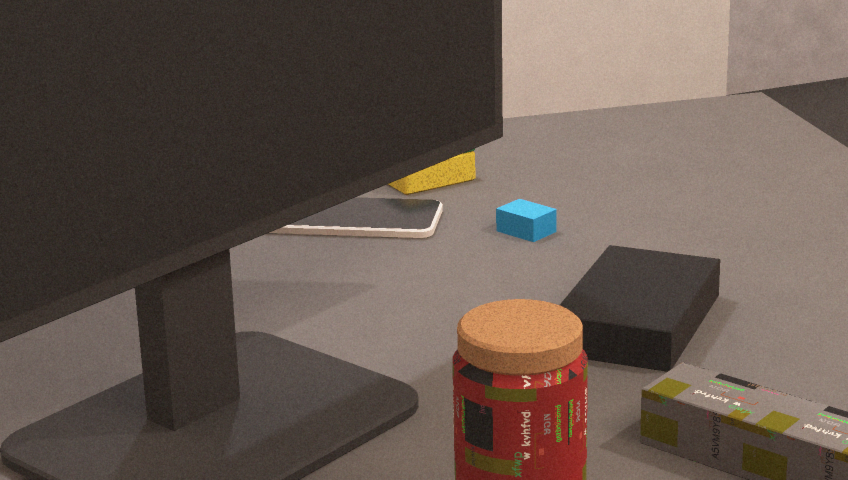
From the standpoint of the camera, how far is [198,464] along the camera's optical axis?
100.3cm

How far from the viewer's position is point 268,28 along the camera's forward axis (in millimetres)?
1013

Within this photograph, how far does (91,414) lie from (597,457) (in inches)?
12.31

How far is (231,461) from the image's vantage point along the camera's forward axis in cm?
100.6

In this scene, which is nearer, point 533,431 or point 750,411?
point 533,431

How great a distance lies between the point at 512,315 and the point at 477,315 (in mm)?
18

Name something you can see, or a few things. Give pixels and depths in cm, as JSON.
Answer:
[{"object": "phone", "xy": [371, 219], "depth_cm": 137.4}, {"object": "block", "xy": [526, 220], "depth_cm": 134.0}]

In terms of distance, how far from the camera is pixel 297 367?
1.121 m

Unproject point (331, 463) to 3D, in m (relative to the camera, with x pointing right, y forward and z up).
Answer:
(-0.055, 1.021, -0.132)

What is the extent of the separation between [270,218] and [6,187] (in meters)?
0.201

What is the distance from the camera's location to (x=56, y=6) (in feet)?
2.926

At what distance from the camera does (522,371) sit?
834mm

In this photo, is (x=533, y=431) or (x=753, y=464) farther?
(x=753, y=464)

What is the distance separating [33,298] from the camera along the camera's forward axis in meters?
0.923

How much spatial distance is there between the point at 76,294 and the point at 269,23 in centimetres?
19.8

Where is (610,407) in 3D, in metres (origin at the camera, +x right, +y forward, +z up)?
(0.117, 1.079, -0.105)

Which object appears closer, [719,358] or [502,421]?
[502,421]

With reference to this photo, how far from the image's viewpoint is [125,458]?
1.012 m
